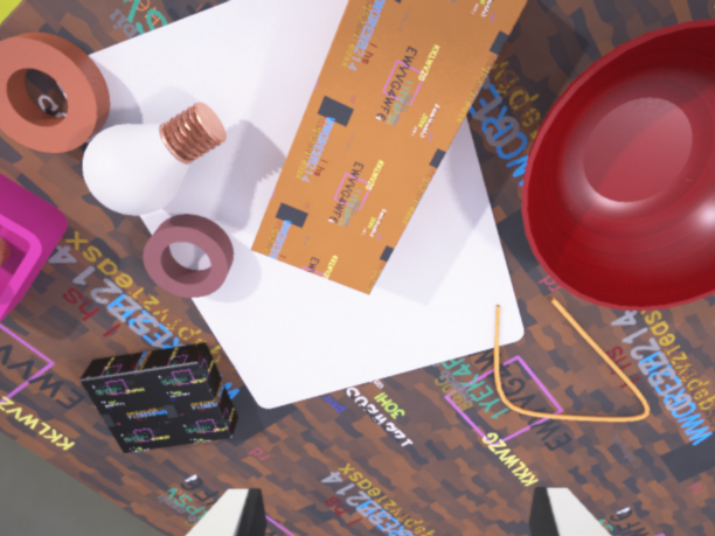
Looking through the camera, the bowl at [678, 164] is about 36.7 centimeters away.
As shown by the wrist cam, the gripper reaches the roll of tape at [16, 103] in aim by moving up.
Before approaching the box at [379, 131], the arm must first move 1.0 centimeters to the left and 0.0 centimeters up.
The spot at [692, 229] is located 33.9 centimeters from the end effector's fingertips.
In camera coordinates, the bulb has a depth of 31.3 centimeters.
The horizontal offset in the image from the tool tip to the roll of tape at [16, 103] is 21.4 centimeters to the left.
The lateral move that lines the hand up with the roll of tape at [179, 273] is 14.8 centimeters to the left.
The distance separating the spot at [529, 326] from the fingertips is 34.7 centimeters.
